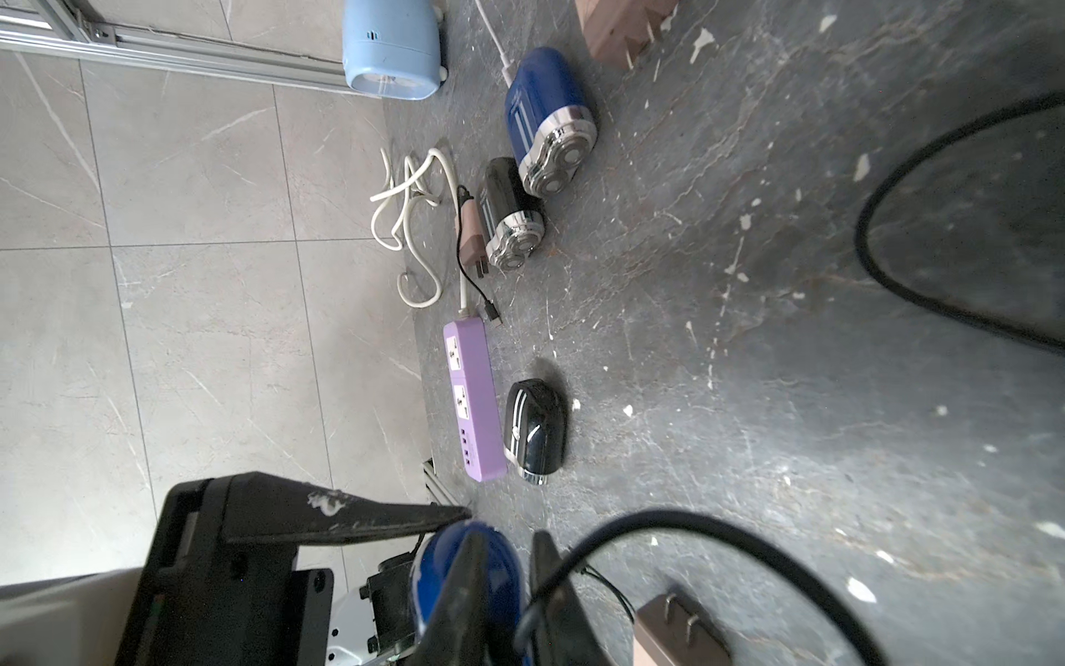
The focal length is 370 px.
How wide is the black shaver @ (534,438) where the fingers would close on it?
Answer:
4.6 centimeters
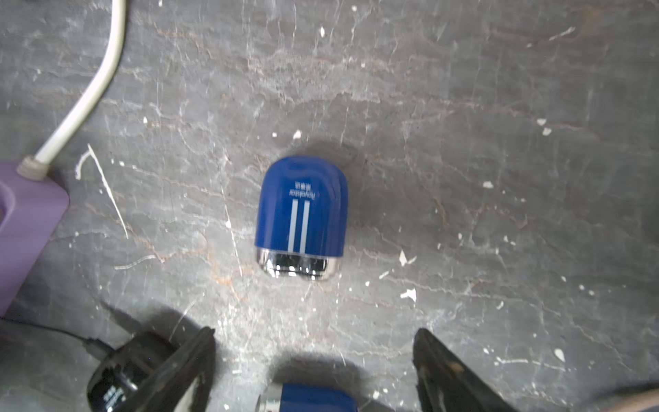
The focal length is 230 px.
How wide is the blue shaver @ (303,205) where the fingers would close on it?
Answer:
5.4 centimeters
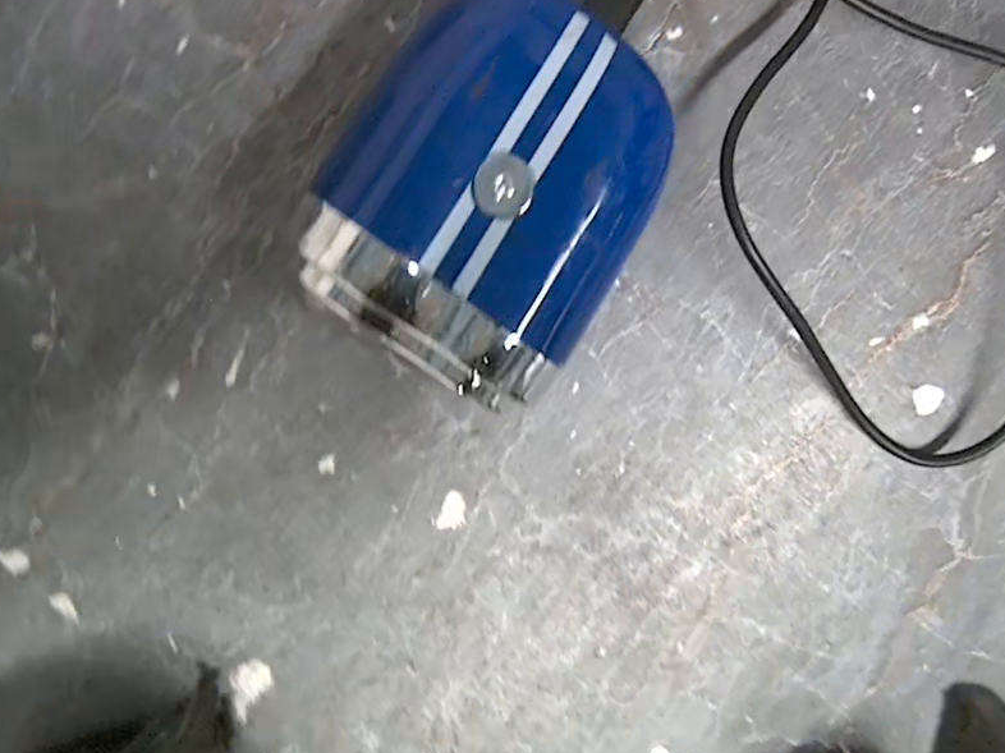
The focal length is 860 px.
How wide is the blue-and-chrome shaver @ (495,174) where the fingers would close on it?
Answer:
5.3 centimeters
